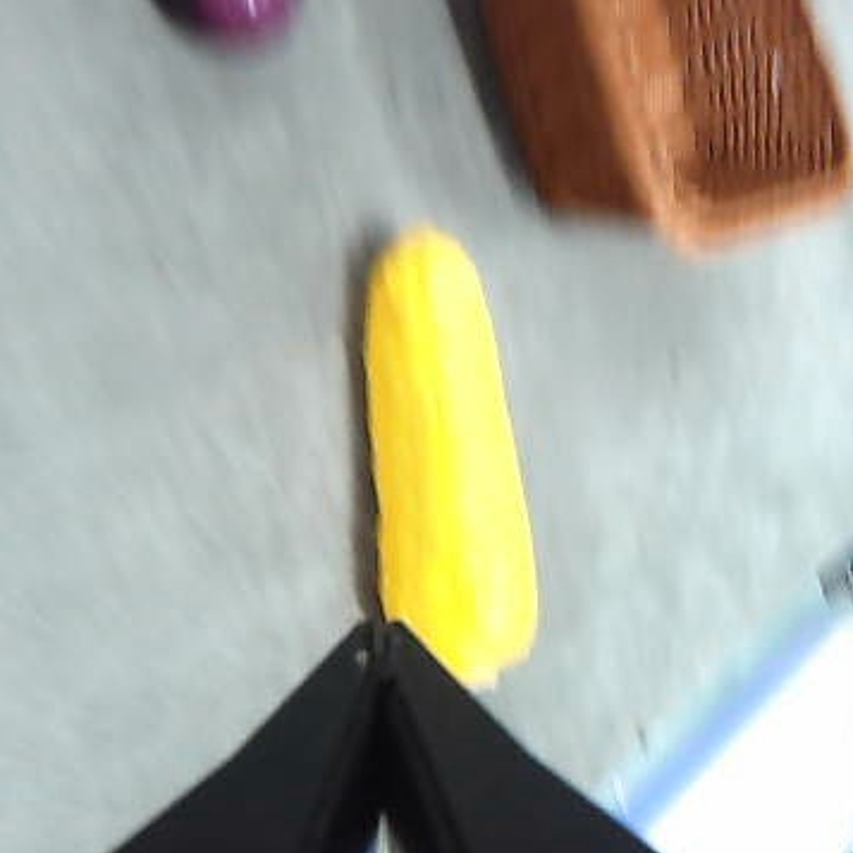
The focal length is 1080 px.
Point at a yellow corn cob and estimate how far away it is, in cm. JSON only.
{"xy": [452, 526], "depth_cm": 29.2}
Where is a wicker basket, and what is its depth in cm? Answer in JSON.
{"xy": [672, 91], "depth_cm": 48.9}
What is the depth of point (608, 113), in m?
0.355
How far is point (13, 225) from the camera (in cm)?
25.1
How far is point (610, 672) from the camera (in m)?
0.387
